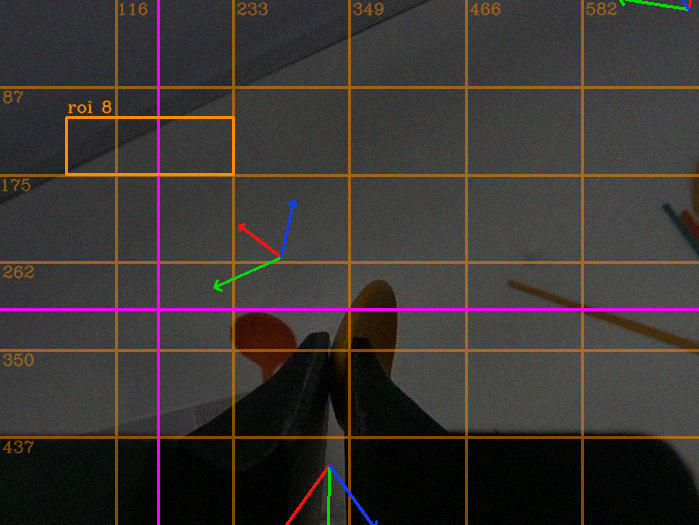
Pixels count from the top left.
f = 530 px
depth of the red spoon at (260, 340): 31 centimeters.
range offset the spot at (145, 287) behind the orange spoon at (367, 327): 30 centimeters.
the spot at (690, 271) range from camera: 38 centimeters.
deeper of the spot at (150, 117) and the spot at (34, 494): The spot at (150, 117).
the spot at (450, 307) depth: 40 centimeters.
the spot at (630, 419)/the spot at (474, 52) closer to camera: The spot at (630, 419).
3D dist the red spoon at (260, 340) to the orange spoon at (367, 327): 18 centimeters.
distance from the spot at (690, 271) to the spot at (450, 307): 18 centimeters.
